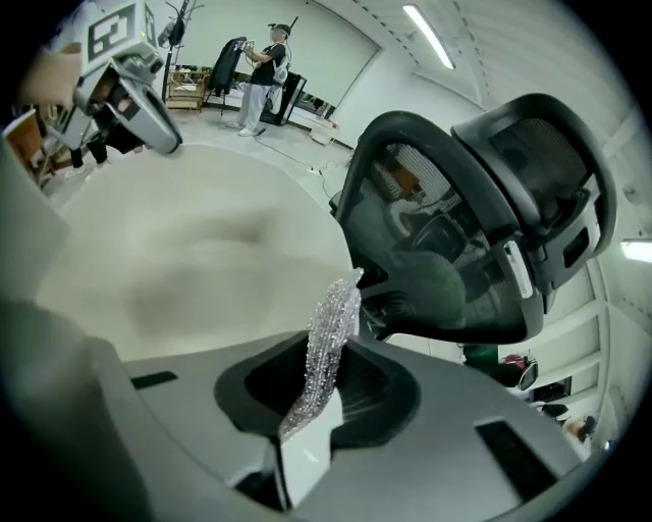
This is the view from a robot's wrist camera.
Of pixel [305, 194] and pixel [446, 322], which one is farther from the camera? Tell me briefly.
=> pixel [446, 322]
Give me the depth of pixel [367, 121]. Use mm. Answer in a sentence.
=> It's about 3012 mm away.
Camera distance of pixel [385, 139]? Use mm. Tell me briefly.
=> Estimated at 161 mm.
